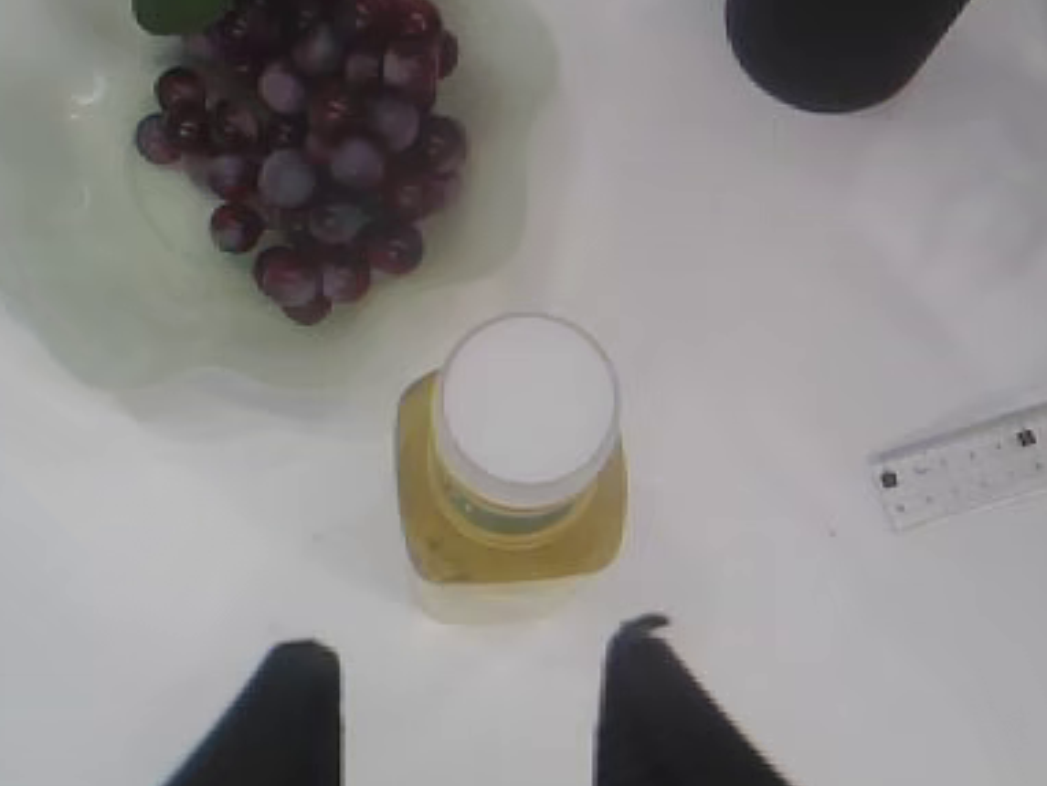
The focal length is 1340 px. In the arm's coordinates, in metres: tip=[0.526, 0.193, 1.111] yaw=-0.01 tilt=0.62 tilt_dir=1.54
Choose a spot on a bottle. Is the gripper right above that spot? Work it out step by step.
Bottle: pixel (508, 434)
Where the gripper would land: (434, 735)
Offset right in the picture ≈ 0.013 m
Offset up in the picture ≈ 0.061 m
Picture right, in the arm's axes = (cos(yaw), sin(yaw)) = (cos(-0.01), sin(-0.01)) = (1.000, -0.010)
Picture up, in the arm's axes = (-sin(yaw), cos(yaw)) = (0.010, 1.000)
Move = offset right × picture right + offset up × picture up = 0.013 × (1.000, -0.010) + 0.061 × (0.010, 1.000) = (0.014, 0.061) m
Goal = tip + move = (0.526, 0.193) + (0.014, 0.061) = (0.540, 0.254) m
Length of the move = √(0.014² + 0.061²) = 0.063 m
Lined up (within 0.02 m)? 0.063 ≥ 0.02, so no
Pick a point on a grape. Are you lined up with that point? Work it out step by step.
Grape: pixel (234, 223)
Where the gripper would land: (434, 735)
Offset right in the picture ≈ -0.073 m
Offset up in the picture ≈ 0.172 m
Picture right, in the arm's axes = (cos(yaw), sin(yaw)) = (cos(-0.01), sin(-0.01)) = (1.000, -0.010)
Picture up, in the arm's axes = (-sin(yaw), cos(yaw)) = (0.010, 1.000)
Move = offset right × picture right + offset up × picture up = -0.073 × (1.000, -0.010) + 0.172 × (0.010, 1.000) = (-0.071, 0.173) m
Goal = tip + move = (0.526, 0.193) + (-0.071, 0.173) = (0.455, 0.366) m
Length of the move = √((-0.071)² + 0.173²) = 0.187 m
Lined up (within 0.02 m)? 0.187 ≥ 0.02, so no
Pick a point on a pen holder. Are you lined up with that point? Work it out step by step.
Pen holder: pixel (837, 23)
Where the gripper would land: (434, 735)
Offset right in the picture ≈ 0.134 m
Offset up in the picture ≈ 0.237 m
Picture right, in the arm's axes = (cos(yaw), sin(yaw)) = (cos(-0.01), sin(-0.01)) = (1.000, -0.010)
Picture up, in the arm's axes = (-sin(yaw), cos(yaw)) = (0.010, 1.000)
Move = offset right × picture right + offset up × picture up = 0.134 × (1.000, -0.010) + 0.237 × (0.010, 1.000) = (0.136, 0.236) m
Goal = tip + move = (0.526, 0.193) + (0.136, 0.236) = (0.662, 0.429) m
Length of the move = √(0.136² + 0.236²) = 0.272 m
Lined up (within 0.02 m)? 0.272 ≥ 0.02, so no
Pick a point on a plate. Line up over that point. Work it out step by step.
Plate: pixel (34, 69)
Where the gripper would land: (434, 735)
Offset right in the picture ≈ -0.149 m
Offset up in the picture ≈ 0.235 m
Picture right, in the arm's axes = (cos(yaw), sin(yaw)) = (cos(-0.01), sin(-0.01)) = (1.000, -0.010)
Picture up, in the arm's axes = (-sin(yaw), cos(yaw)) = (0.010, 1.000)
Move = offset right × picture right + offset up × picture up = -0.149 × (1.000, -0.010) + 0.235 × (0.010, 1.000) = (-0.147, 0.236) m
Goal = tip + move = (0.526, 0.193) + (-0.147, 0.236) = (0.379, 0.429) m
Length of the move = √((-0.147)² + 0.236²) = 0.278 m
Lined up before moving (within 0.02 m)? 0.278 ≥ 0.02, so no
